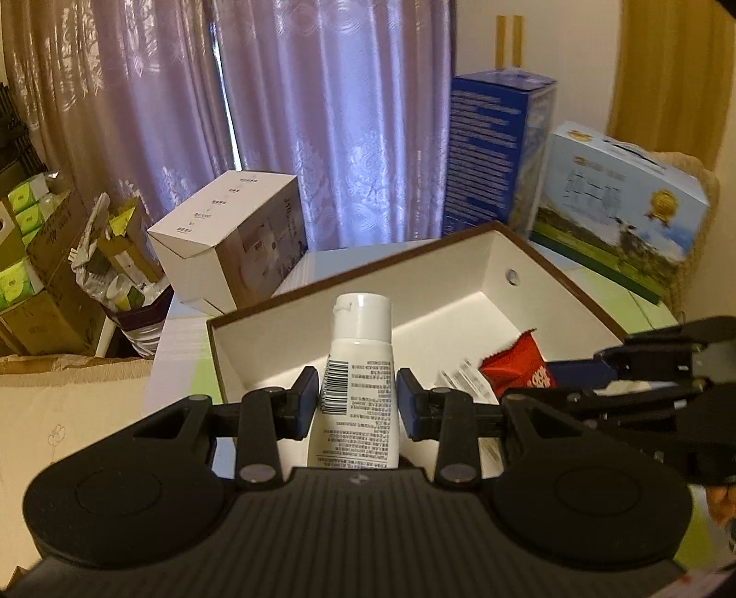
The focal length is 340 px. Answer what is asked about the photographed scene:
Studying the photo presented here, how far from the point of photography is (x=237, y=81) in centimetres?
100.4

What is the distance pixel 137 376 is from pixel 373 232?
44.89 inches

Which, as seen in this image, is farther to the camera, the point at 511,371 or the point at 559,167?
the point at 559,167

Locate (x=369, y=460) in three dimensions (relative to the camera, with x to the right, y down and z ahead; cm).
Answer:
(0.4, 6.8, 12.7)

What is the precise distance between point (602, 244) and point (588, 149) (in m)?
0.156

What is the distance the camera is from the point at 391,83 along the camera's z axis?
1.087m

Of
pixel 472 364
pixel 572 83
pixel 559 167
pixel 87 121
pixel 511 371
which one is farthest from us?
pixel 87 121

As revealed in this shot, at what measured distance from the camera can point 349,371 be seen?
14.1 centimetres

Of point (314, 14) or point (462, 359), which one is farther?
point (314, 14)

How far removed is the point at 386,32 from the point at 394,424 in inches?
49.62

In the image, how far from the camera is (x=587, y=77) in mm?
450

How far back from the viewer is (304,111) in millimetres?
1142

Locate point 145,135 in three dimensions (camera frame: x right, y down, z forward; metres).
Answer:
(-0.847, -0.620, 1.061)

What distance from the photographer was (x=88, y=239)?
0.714 m

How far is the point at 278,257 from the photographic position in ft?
1.546

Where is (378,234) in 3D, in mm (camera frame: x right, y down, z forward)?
(87, -258, 1543)

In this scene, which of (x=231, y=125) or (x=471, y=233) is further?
(x=231, y=125)

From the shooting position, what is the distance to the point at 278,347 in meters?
0.348

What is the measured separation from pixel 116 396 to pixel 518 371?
0.849 m

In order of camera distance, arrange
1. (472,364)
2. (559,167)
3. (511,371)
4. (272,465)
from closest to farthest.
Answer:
(272,465) → (511,371) → (472,364) → (559,167)

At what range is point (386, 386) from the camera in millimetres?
140

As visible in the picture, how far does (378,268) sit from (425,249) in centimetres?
5.6

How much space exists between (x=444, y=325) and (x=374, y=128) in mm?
1036
